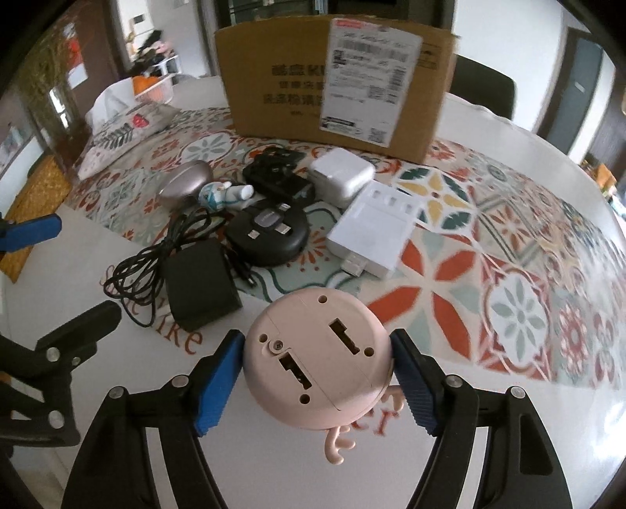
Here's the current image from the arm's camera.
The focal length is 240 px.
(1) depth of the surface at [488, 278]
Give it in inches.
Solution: 6.3
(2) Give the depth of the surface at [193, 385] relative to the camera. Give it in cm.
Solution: 7.0
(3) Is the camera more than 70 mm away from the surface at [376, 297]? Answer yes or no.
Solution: Yes
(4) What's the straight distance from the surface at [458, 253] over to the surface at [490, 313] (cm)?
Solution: 5.6
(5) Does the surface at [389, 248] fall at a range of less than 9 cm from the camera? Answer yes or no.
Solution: No
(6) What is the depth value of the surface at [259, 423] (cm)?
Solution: 12.0
